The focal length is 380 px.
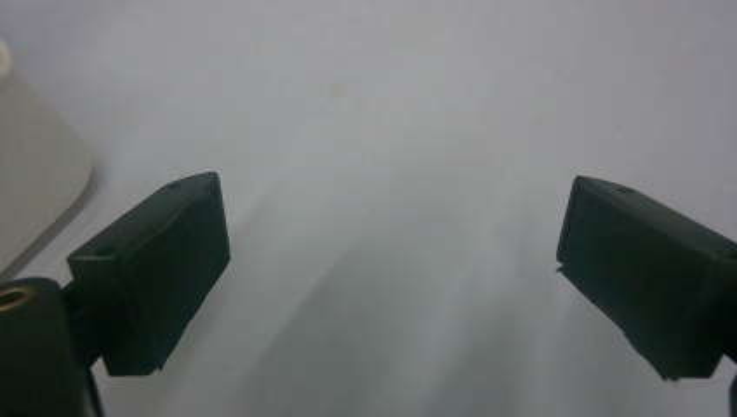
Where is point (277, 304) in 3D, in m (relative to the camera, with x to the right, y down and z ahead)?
(-0.029, 0.031, 0.120)

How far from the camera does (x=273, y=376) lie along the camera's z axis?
0.109m

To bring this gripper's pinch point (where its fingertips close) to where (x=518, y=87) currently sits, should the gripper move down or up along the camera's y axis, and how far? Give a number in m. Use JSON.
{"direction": "up", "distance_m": 0.048}

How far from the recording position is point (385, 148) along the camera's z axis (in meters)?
0.150

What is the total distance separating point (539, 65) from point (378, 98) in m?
0.076

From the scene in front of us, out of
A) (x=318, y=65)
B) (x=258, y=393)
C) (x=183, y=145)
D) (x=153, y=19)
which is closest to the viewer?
(x=258, y=393)

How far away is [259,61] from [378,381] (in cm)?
15.3

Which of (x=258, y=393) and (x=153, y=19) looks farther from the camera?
(x=153, y=19)

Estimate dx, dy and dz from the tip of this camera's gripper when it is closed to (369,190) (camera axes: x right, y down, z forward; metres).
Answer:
(-0.004, -0.002, 0.033)

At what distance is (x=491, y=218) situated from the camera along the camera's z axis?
132mm

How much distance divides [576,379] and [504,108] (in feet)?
0.344

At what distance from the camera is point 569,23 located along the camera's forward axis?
185mm

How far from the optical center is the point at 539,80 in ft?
0.543

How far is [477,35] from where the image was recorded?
18.4 centimetres

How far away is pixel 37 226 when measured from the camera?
0.127 m

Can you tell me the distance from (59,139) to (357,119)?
12.3 centimetres

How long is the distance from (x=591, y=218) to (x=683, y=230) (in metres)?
0.018

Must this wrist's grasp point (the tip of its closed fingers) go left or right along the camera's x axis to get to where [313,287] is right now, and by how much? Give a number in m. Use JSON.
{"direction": "left", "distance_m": 0.023}

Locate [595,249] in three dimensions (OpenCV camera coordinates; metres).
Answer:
(0.050, 0.009, 0.083)

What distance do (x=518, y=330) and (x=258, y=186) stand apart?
0.103 metres

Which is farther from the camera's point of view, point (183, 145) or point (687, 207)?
point (183, 145)

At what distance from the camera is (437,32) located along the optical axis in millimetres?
187

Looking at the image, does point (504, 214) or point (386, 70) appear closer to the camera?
point (504, 214)

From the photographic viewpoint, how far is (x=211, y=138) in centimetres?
15.9

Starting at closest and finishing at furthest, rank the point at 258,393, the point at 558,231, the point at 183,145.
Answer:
the point at 258,393, the point at 558,231, the point at 183,145

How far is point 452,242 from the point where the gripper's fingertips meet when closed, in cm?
3.5

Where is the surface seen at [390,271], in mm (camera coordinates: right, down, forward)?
(7, 21, 124)
